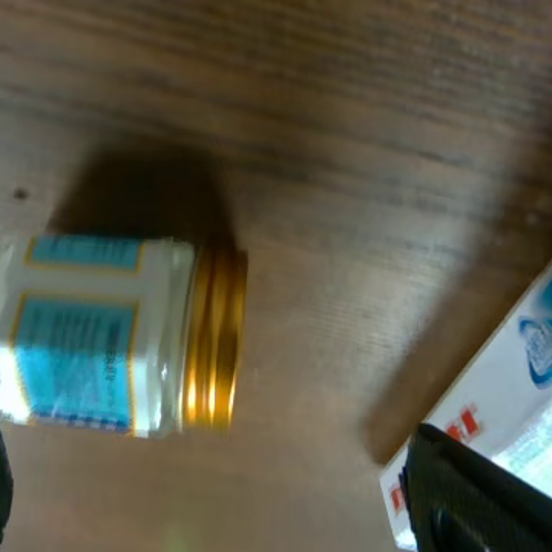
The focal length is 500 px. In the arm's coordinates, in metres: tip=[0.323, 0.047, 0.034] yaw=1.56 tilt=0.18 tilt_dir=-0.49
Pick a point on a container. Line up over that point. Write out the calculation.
Container: pixel (109, 324)
Where the gripper would land: (209, 426)
Gap right in the image ≈ -0.018 m
Gap up in the image ≈ 0.024 m
Image right, in the arm's axes = (cos(yaw), sin(yaw)) = (cos(1.56), sin(1.56)) = (0.011, 1.000)
Image up, in the arm's axes = (-sin(yaw), cos(yaw)) = (-1.000, 0.011)
Move = gap right × image right + gap up × image up = -0.018 × (0.011, 1.000) + 0.024 × (-1.000, 0.011) = (-0.024, -0.018) m
New position = tip + move = (0.323, 0.047) + (-0.024, -0.018) = (0.299, 0.029) m
Length of the move = √((-0.024)² + (-0.018)²) = 0.030 m
Lined up before moving (within 0.02 m)? 0.030 ≥ 0.02, so no
